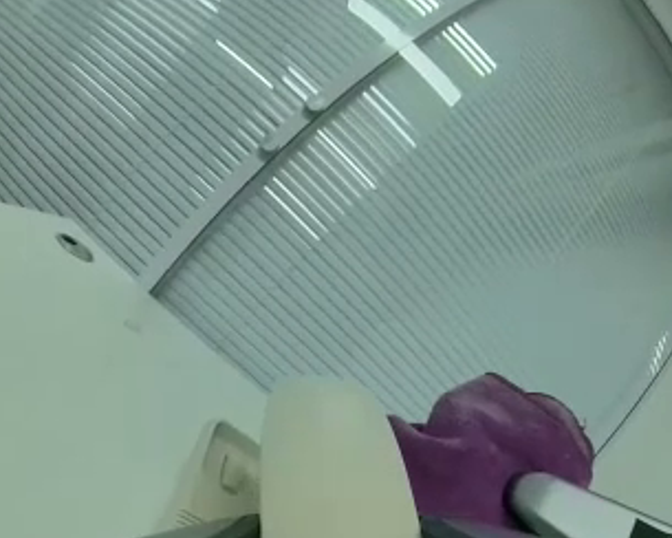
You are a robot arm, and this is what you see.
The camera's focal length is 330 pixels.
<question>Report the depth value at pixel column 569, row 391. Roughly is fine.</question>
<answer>Maybe 67 cm.</answer>
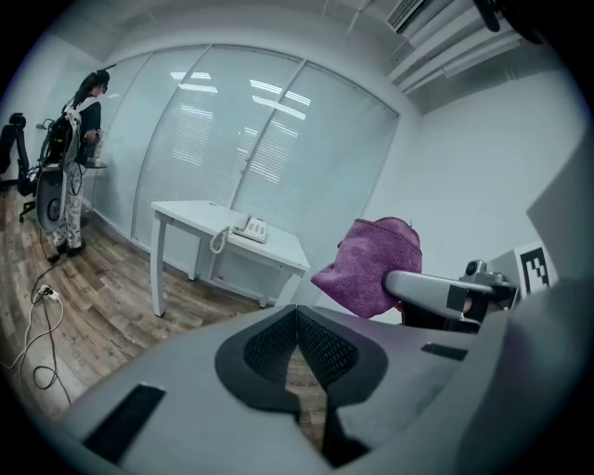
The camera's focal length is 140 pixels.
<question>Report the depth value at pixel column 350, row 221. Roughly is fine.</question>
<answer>Maybe 122 cm.</answer>
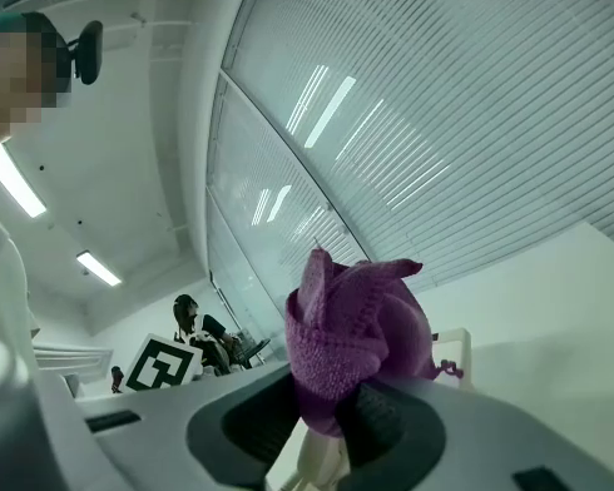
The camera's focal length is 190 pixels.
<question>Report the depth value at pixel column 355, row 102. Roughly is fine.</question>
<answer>Maybe 51 cm.</answer>
